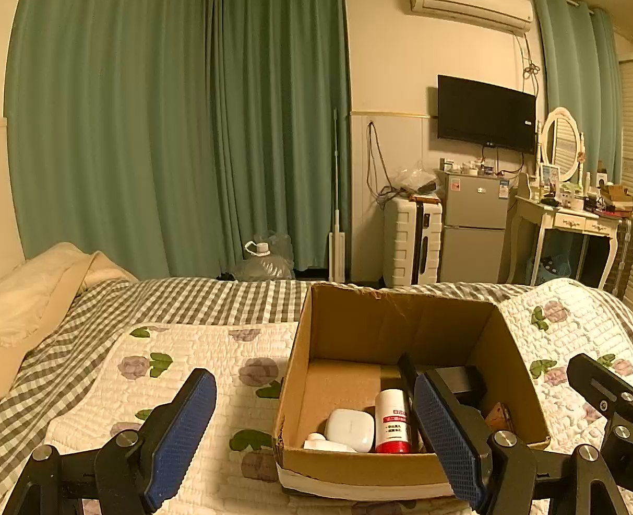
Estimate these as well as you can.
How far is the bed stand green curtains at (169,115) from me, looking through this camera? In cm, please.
Roughly 147.5 cm from the viewpoint.
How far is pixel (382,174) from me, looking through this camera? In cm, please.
Roughly 204.6 cm from the viewpoint.
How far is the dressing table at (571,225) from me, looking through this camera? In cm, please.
Roughly 148.2 cm from the viewpoint.
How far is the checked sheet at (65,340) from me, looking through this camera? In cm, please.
Roughly 37.6 cm from the viewpoint.
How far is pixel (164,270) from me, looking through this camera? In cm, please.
Roughly 147.9 cm from the viewpoint.
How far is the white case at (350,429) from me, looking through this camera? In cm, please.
Roughly 27.3 cm from the viewpoint.
